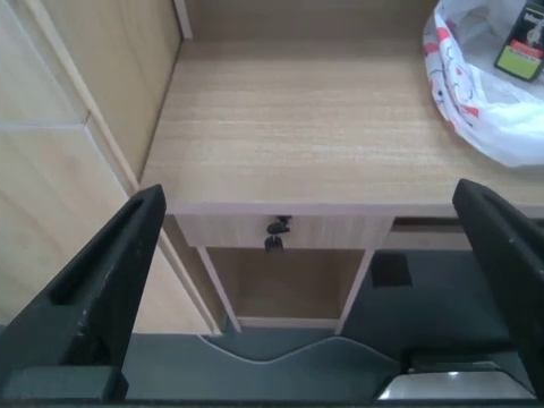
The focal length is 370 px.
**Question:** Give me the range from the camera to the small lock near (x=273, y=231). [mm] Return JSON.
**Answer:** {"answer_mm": 473}

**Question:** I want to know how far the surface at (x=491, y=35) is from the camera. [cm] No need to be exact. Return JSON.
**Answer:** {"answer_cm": 59}

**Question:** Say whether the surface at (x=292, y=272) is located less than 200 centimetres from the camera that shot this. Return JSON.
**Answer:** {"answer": true}

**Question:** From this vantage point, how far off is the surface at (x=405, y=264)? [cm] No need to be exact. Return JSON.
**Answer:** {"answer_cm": 115}

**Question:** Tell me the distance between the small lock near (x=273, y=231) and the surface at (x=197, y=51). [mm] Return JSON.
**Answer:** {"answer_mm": 327}

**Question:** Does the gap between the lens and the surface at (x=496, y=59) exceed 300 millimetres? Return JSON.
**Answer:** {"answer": true}

